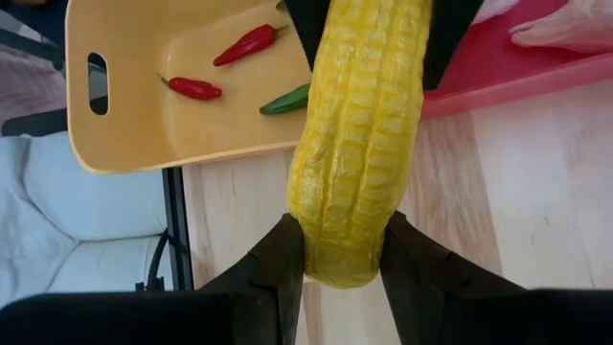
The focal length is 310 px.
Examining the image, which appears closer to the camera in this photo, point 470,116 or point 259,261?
point 259,261

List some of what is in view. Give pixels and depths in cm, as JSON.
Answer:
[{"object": "yellow bin", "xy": [144, 105], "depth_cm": 25.7}]

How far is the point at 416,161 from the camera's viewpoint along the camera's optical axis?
0.685 feet

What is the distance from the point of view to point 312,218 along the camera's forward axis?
9.1 centimetres

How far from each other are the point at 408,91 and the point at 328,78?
0.071ft

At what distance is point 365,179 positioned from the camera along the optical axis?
0.086 metres

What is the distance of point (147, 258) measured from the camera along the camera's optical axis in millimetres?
474

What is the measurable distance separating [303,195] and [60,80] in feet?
6.330

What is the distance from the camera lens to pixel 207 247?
260mm

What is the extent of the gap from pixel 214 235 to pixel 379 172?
20.6 cm

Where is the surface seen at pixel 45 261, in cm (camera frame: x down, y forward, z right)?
(13.2, 46.9, -40.3)

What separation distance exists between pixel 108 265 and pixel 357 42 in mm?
534

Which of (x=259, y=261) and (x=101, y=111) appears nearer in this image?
(x=259, y=261)

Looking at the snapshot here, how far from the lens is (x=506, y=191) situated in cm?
19.0

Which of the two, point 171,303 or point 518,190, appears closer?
point 171,303

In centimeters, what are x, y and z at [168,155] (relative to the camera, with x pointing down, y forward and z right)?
(-1.6, 26.1, -11.9)

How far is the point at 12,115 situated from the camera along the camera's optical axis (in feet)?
4.330

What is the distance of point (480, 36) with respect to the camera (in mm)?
197
